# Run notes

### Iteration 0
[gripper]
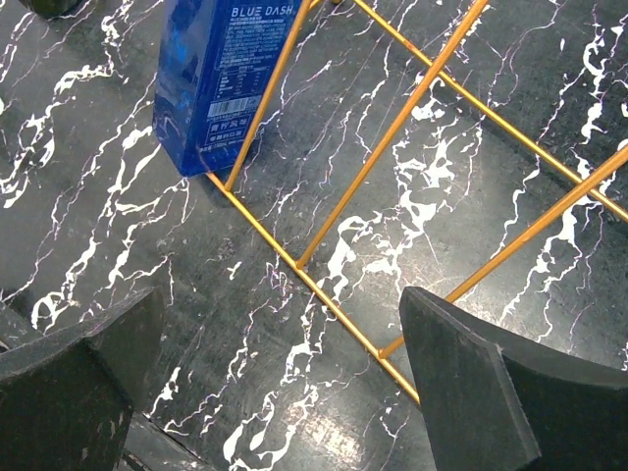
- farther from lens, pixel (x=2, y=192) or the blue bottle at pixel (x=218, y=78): Pixel (x=2, y=192)
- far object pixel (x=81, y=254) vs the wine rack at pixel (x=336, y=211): Pixel (x=81, y=254)

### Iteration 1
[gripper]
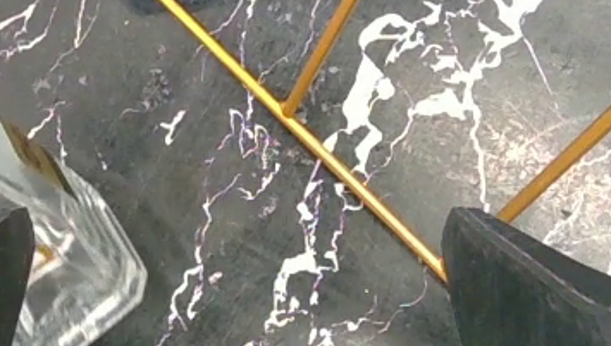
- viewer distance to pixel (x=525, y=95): 29.4 cm
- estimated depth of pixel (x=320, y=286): 30.2 cm
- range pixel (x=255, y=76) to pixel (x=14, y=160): 13.1 cm
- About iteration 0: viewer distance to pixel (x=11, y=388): 6.4 cm

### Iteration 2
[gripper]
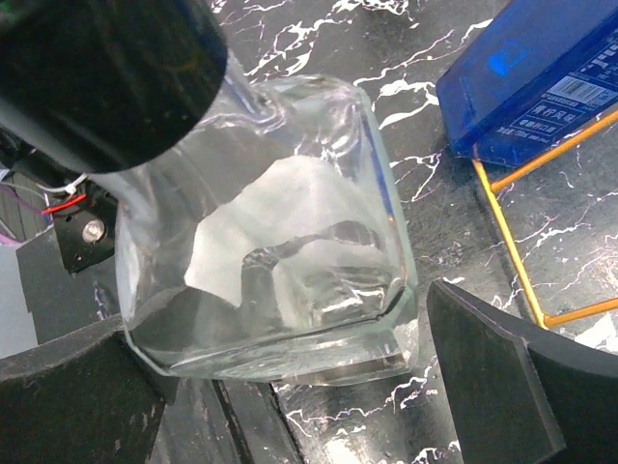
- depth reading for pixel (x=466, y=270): 26.3 cm
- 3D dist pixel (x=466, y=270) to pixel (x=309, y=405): 13.0 cm

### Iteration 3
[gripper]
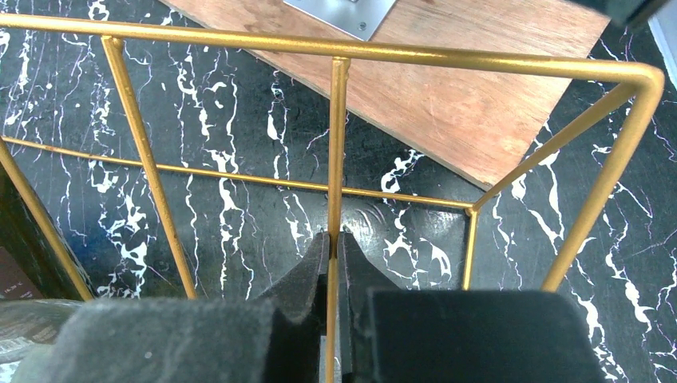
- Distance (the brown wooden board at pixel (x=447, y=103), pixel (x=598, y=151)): 12.9 cm
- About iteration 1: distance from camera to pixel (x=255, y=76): 31.7 cm
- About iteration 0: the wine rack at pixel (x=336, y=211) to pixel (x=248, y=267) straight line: 10.0 cm
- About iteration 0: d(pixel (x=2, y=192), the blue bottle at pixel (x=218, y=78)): 27.9 cm
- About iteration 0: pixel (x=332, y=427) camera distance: 29.8 cm
